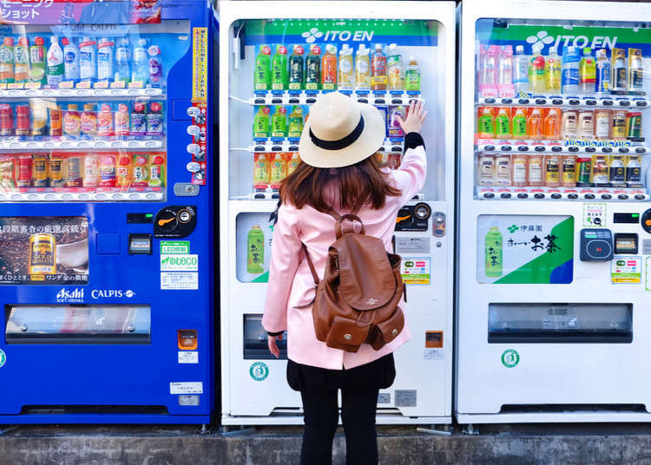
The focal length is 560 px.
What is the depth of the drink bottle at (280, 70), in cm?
321.3
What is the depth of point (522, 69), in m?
3.338
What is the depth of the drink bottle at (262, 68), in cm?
319.9
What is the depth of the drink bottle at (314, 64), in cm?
321.7
